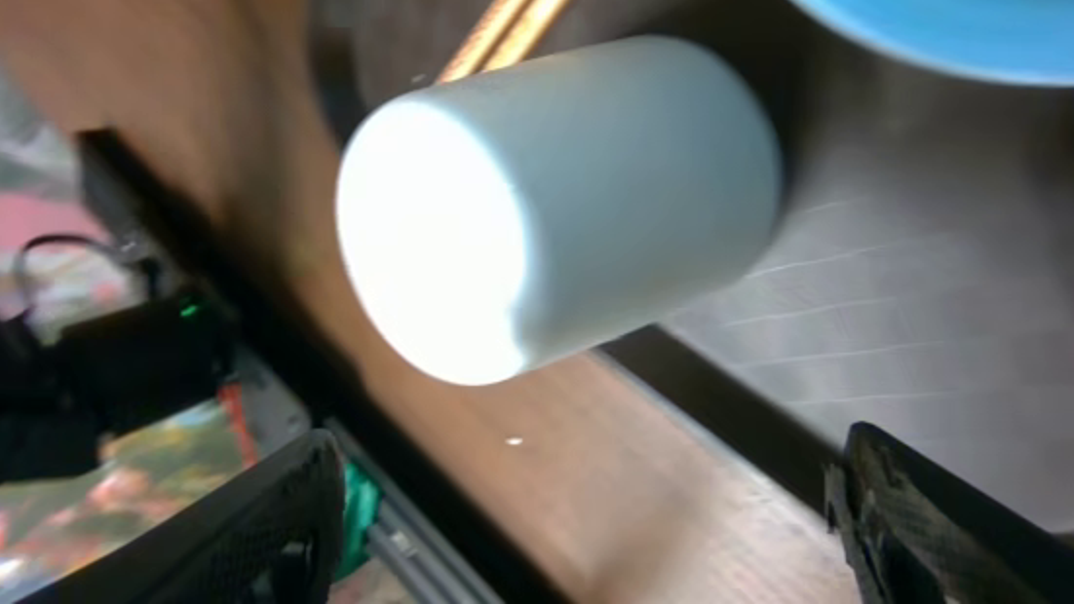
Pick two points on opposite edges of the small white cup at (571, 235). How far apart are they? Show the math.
Physical size ≈ 5.9 cm
Opposite edges: (515, 66), (606, 339)
Size in the image = √((606 − 515)² + (339 − 66)²) = 288 px
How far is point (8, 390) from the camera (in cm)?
26.8
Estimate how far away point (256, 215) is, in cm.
34.1
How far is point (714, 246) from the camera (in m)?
0.14
